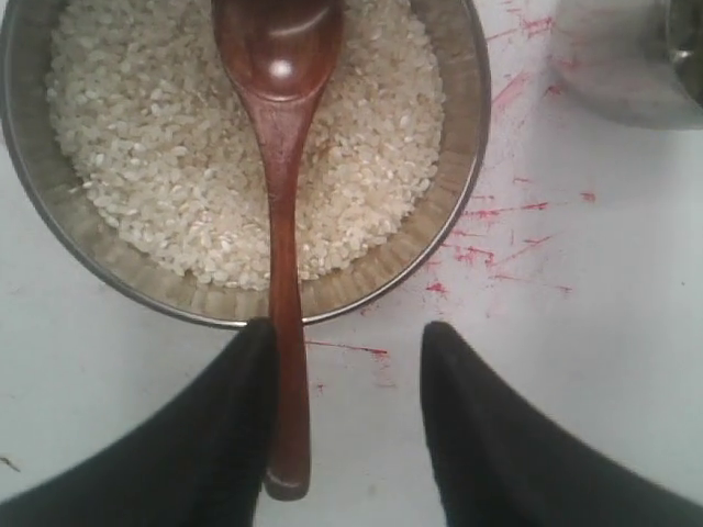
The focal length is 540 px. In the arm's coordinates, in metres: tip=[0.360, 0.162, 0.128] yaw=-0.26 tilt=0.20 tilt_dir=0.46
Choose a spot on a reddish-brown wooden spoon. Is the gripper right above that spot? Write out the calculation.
Reddish-brown wooden spoon: pixel (283, 219)
Spot straight below the gripper: (314, 278)
Gap right in the image ≈ -0.012 m
Gap up in the image ≈ 0.025 m
Image right, in the arm's axes = (cos(yaw), sin(yaw)) = (cos(-0.26), sin(-0.26)) = (0.966, -0.257)
Image up, in the arm's axes = (-sin(yaw), cos(yaw)) = (0.257, 0.966)
Move = gap right × image right + gap up × image up = -0.012 × (0.966, -0.257) + 0.025 × (0.257, 0.966) = (-0.005, 0.027) m
Target = tip + move = (0.360, 0.162) + (-0.005, 0.027) = (0.355, 0.189) m
Distance to move = √((-0.005)² + 0.027²) = 0.027 m
Lined up (within 0.02 m)? 0.027 ≥ 0.02, so no
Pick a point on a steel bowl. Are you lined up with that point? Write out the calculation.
Steel bowl: pixel (436, 209)
Spot straight below the gripper: (314, 278)
Gap right in the image ≈ 0.039 m
Gap up in the image ≈ 0.027 m
Image right, in the arm's axes = (cos(yaw), sin(yaw)) = (cos(-0.26), sin(-0.26)) = (0.966, -0.257)
Image up, in the arm's axes = (-sin(yaw), cos(yaw)) = (0.257, 0.966)
Move = gap right × image right + gap up × image up = 0.039 × (0.966, -0.257) + 0.027 × (0.257, 0.966) = (0.045, 0.016) m
Target = tip + move = (0.360, 0.162) + (0.045, 0.016) = (0.405, 0.178) m
Distance to move = √(0.045² + 0.016²) = 0.048 m
Lined up (within 0.02 m)? 0.048 ≥ 0.02, so no
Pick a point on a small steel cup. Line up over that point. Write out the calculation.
Small steel cup: pixel (626, 67)
Spot straight below the gripper: (314, 278)
Gap right in the image ≈ 0.103 m
Gap up in the image ≈ 0.075 m
Image right, in the arm's axes = (cos(yaw), sin(yaw)) = (cos(-0.26), sin(-0.26)) = (0.966, -0.257)
Image up, in the arm's axes = (-sin(yaw), cos(yaw)) = (0.257, 0.966)
Move = gap right × image right + gap up × image up = 0.103 × (0.966, -0.257) + 0.075 × (0.257, 0.966) = (0.119, 0.046) m
Target = tip + move = (0.360, 0.162) + (0.119, 0.046) = (0.479, 0.208) m
Distance to move = √(0.119² + 0.046²) = 0.128 m
Lined up before the move (within 0.02 m)? 0.128 ≥ 0.02, so no
